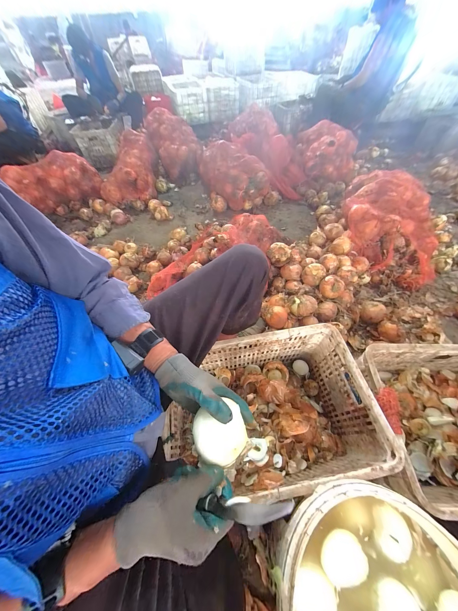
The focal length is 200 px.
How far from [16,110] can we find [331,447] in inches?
100.65

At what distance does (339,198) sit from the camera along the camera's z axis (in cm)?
140.0

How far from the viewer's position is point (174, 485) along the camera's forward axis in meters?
0.275

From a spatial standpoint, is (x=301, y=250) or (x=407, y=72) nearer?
(x=301, y=250)

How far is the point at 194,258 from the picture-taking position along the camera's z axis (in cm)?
101.2

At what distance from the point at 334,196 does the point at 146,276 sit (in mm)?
1411

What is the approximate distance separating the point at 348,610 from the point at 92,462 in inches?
18.37

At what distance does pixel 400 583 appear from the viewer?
0.322 metres

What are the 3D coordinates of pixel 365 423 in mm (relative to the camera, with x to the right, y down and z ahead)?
(352, 304, 517)

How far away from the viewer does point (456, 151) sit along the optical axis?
5.033 feet

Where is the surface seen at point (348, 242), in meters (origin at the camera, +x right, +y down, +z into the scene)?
(0.575, -0.303, 0.963)

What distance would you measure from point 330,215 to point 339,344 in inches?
40.70

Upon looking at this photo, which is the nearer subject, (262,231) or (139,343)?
(139,343)

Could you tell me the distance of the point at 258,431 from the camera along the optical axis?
23.35 inches

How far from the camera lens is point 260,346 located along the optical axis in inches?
25.64

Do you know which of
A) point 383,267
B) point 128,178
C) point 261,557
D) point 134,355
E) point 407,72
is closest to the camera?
point 134,355

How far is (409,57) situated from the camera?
137.0 cm

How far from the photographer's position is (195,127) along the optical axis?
1924 mm

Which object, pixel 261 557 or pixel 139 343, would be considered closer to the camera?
pixel 139 343

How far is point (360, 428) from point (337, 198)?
1452 mm

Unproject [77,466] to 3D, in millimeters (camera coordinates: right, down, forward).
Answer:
(-169, 180, 225)

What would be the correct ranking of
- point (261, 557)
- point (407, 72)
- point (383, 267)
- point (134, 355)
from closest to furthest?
point (134, 355) → point (261, 557) → point (383, 267) → point (407, 72)

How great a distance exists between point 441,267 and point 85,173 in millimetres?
2156
